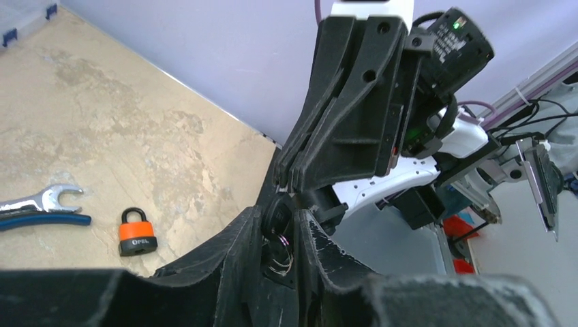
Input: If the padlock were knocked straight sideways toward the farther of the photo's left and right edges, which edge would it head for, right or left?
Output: right
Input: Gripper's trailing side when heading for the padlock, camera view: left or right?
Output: right
